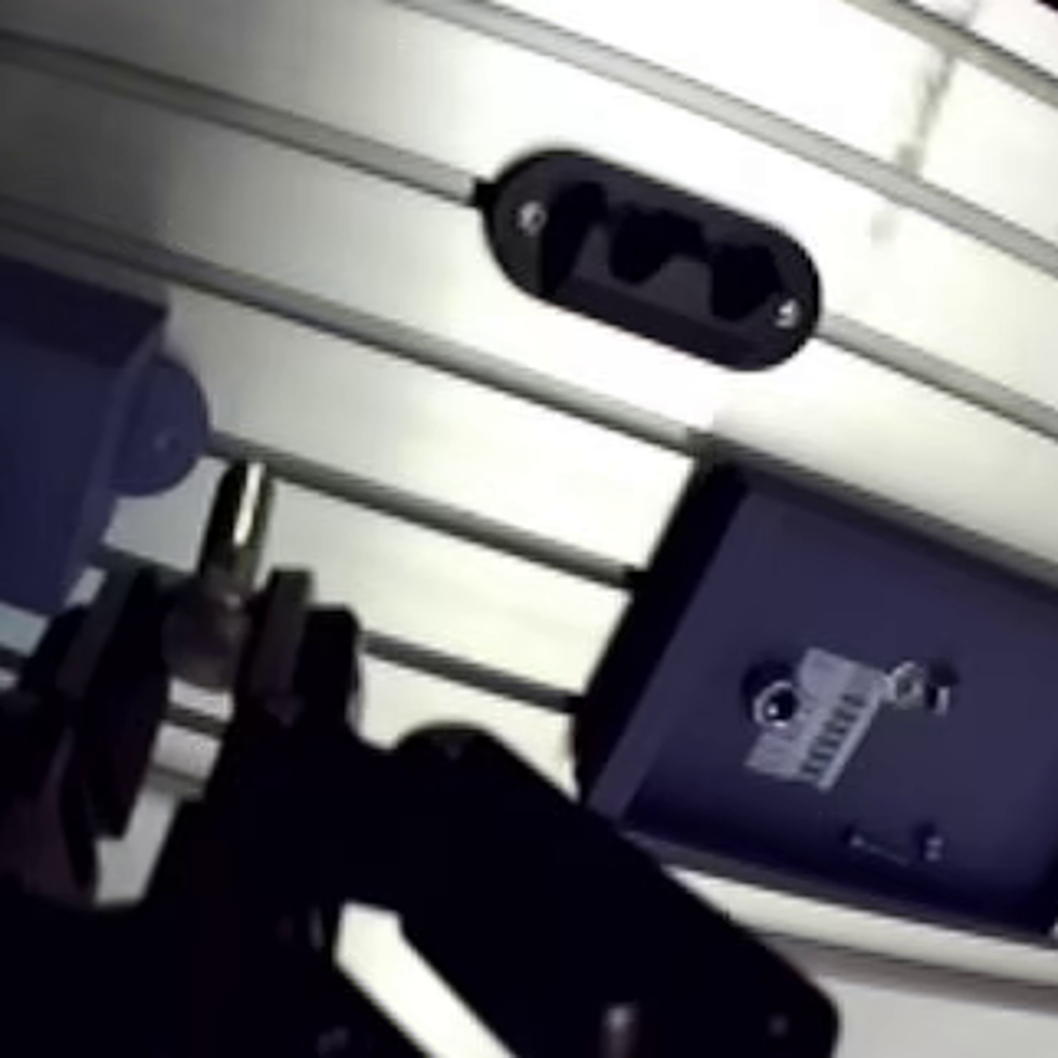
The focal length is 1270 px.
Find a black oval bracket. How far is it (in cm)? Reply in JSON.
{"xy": [639, 254], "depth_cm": 33.5}
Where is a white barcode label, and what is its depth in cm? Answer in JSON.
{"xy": [806, 750], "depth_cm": 42.5}
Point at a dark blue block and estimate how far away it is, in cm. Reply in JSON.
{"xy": [18, 405], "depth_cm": 31.0}
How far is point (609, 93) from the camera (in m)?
0.352
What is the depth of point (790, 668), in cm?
41.1
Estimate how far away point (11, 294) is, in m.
0.336
